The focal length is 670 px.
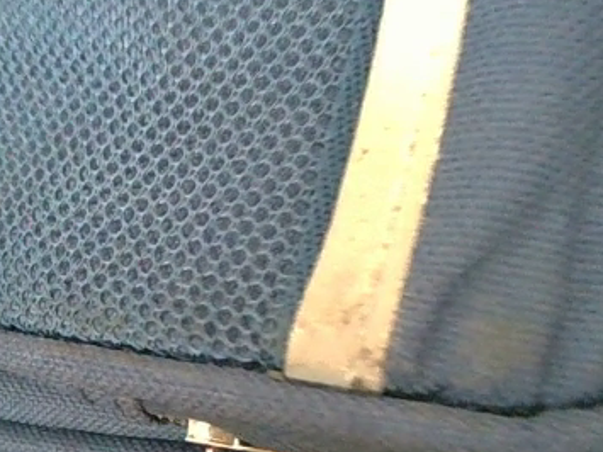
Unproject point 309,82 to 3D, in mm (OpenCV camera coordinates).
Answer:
(1, -15, 74)

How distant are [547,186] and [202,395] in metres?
0.04

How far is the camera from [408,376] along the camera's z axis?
66 mm

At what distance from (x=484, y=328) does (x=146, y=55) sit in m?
0.05

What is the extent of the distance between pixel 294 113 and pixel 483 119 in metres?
0.02

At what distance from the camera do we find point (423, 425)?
0.210ft

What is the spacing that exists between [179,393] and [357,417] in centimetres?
1.8

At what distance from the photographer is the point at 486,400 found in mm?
65

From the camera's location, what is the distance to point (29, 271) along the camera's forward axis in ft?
0.24

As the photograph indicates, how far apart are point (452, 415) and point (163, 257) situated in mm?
35

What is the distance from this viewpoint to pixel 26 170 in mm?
78

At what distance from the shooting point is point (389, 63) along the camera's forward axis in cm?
7.3

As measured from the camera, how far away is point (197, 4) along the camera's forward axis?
7.8 cm

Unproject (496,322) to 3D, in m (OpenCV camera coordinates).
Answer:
(0.019, 0.009, 0.065)

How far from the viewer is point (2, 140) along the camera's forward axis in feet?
0.26

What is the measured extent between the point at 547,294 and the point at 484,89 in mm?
22

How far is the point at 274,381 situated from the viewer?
0.07 meters

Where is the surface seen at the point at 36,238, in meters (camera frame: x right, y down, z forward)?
(-0.030, 0.001, 0.075)
